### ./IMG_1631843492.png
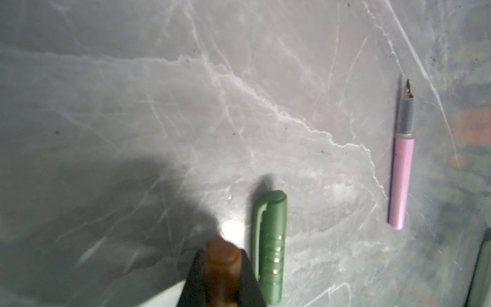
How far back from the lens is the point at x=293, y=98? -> approx. 11 cm
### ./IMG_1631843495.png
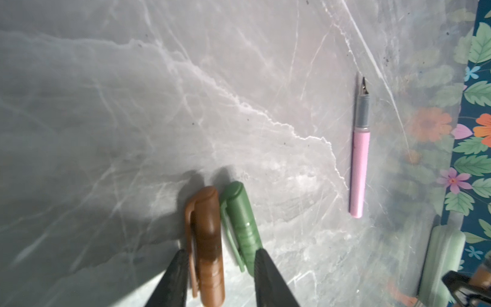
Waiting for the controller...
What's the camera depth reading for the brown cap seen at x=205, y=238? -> approx. 9 cm
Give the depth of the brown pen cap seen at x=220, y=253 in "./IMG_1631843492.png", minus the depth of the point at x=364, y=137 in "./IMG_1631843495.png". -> -12 cm
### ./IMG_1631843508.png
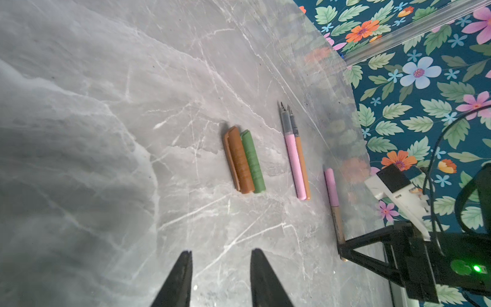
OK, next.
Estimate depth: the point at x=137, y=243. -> approx. 11 cm
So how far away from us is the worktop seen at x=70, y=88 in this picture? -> approx. 10 cm
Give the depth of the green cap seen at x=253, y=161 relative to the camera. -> approx. 20 cm
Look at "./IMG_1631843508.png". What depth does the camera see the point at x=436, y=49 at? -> approx. 65 cm
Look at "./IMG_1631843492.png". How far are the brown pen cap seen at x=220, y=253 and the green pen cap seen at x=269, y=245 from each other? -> approx. 4 cm
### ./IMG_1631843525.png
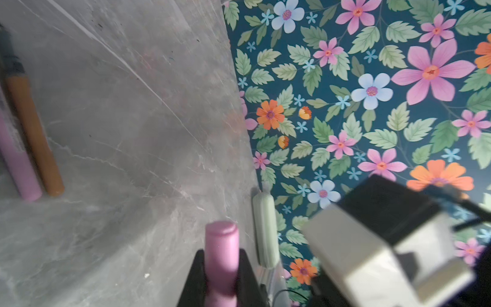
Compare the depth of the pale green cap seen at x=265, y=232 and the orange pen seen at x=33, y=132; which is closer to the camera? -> the orange pen
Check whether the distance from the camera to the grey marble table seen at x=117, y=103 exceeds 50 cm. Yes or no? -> no
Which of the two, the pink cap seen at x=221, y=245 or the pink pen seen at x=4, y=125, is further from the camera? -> the pink pen
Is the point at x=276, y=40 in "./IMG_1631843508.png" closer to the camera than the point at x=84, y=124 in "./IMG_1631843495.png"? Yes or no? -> no
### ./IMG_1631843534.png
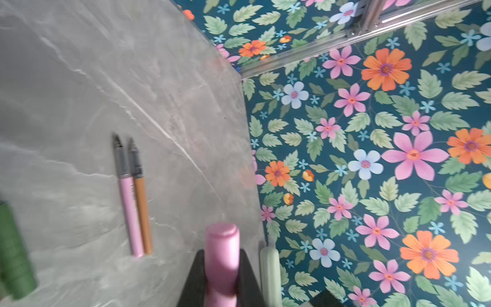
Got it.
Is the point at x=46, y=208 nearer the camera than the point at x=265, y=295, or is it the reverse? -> the point at x=46, y=208
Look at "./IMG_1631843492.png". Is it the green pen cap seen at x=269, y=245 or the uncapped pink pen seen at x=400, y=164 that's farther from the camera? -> the uncapped pink pen
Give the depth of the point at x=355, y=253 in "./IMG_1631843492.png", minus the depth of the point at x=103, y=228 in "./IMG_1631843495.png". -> 11 cm
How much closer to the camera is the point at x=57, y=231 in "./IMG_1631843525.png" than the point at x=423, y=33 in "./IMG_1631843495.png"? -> 14 cm
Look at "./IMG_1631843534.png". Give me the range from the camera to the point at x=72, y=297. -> approx. 15 cm
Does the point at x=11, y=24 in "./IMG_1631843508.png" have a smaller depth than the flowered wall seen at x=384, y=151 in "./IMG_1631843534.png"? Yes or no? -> yes
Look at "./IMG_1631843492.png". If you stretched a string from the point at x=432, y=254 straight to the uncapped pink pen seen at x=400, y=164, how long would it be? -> approx. 20 cm
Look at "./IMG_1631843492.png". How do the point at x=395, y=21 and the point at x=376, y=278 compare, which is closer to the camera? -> the point at x=395, y=21
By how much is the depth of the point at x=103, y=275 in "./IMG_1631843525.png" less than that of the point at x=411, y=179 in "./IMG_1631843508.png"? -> 52 cm
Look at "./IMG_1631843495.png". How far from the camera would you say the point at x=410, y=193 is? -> approx. 35 cm
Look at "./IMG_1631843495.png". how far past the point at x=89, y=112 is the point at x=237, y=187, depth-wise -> approx. 4 cm
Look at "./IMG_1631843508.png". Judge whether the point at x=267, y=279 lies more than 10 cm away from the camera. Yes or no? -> no
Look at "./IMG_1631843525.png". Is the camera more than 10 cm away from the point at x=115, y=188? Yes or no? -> yes
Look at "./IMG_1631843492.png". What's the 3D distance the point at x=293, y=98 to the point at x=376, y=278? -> approx. 20 cm
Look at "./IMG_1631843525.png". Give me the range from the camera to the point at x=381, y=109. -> approx. 57 cm
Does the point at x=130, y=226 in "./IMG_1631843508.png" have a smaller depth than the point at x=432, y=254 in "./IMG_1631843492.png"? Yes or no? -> yes
